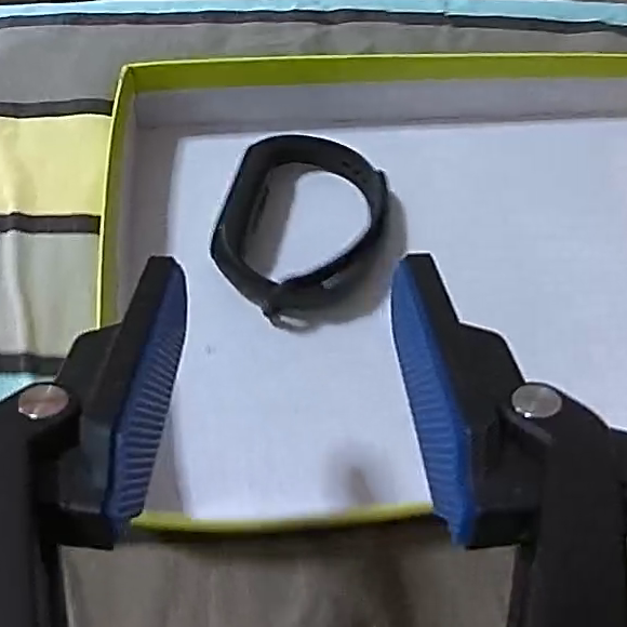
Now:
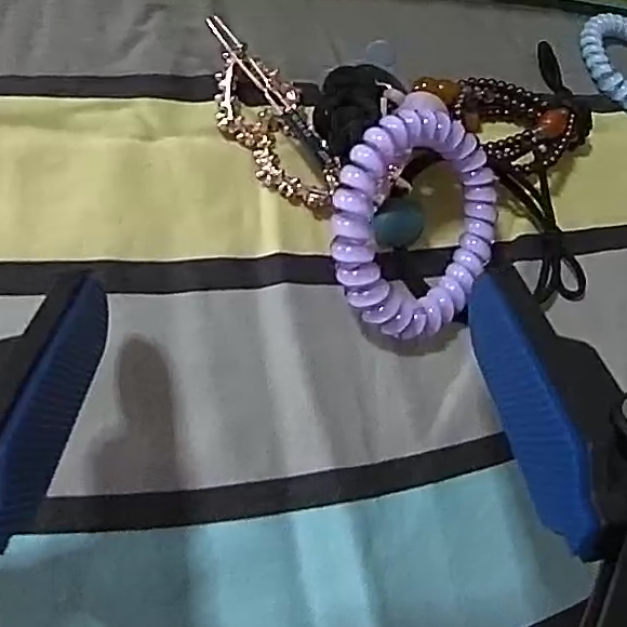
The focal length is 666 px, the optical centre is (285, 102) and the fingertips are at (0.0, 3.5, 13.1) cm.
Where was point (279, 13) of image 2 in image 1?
[448, 576]
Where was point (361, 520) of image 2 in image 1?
out of view
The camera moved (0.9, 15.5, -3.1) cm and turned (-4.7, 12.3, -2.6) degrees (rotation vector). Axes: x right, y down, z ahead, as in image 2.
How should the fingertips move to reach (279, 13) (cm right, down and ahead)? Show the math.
In image 1: (448, 576)
Lens distortion: too large to triangulate
Depth ≈ 20.4 cm
Right of the camera = (x - centre x) · depth / focal length = (279 - 285) · 20.4 / 666 = -0.2 cm
Down from the camera = (y - centre y) · depth / focal length = (13 - 102) · 20.4 / 666 = -2.7 cm
From the fingertips = (right, down, depth) - fingertips = (-0.2, -2.7, 20.4) - (0.0, 3.5, 13.1) = (-0.2, -6.2, 7.3) cm
Between the fingers? no
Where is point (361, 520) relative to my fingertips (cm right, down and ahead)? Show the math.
In image 1: out of view, so can't triangulate
Depth ≈ 12.3 cm
Right of the camera ≈ 1.6 cm
Down from the camera ≈ 9.0 cm
From the fingertips = (right, down, depth) - fingertips = (1.6, 9.0, 12.3) - (0.0, 3.5, 13.1) = (1.6, 5.5, -0.8) cm
Between the fingers? no
